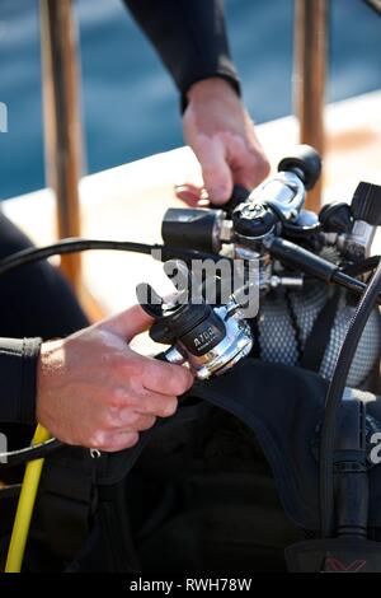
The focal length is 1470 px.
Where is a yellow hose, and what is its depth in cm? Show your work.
Position in the image: (26, 508)
Edges: (12, 571), (42, 428)
Span in the image = sqrt((42 - 12)^2 + (571 - 428)^2) = 146 px
Actual span: about 14.7 cm
Depth = focal length * actual span / span in the image = 1470 * 14.7 / 146 = 148.0 cm
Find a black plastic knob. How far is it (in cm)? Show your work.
Position in the image: (304, 164)
Edges: (290, 154), (319, 176)
Span in the image = sqrt((319 - 290)^2 + (176 - 154)^2) = 36 px
Actual span: about 4.0 cm
Depth = focal length * actual span / span in the image = 1470 * 4.0 / 36 = 163.3 cm
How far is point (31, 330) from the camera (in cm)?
179.4
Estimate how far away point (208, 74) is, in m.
1.875
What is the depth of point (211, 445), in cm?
156.2
